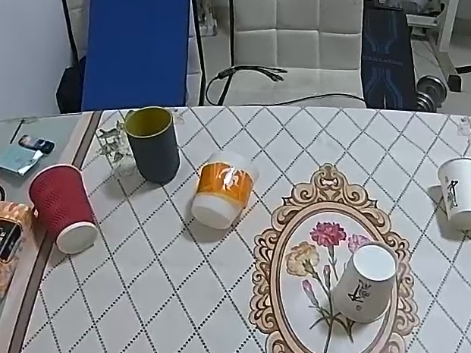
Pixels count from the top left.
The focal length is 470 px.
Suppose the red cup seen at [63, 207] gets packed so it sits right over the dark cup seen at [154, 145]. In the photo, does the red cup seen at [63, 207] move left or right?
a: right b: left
a
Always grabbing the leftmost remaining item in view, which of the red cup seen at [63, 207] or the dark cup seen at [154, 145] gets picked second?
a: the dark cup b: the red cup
a
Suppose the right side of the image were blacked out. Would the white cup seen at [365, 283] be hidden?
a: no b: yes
b
